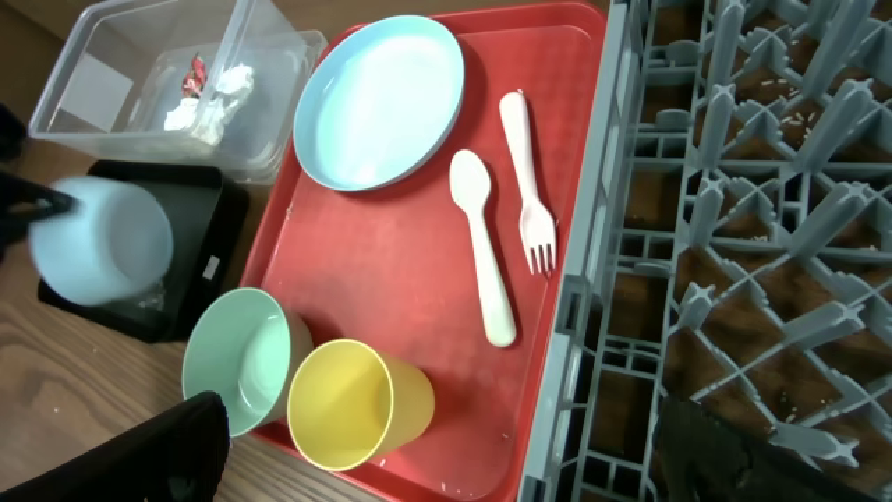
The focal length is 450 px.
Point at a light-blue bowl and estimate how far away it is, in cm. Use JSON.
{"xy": [379, 105], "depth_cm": 43.8}
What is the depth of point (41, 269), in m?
0.36
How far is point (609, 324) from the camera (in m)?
0.30
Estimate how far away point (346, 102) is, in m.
0.46
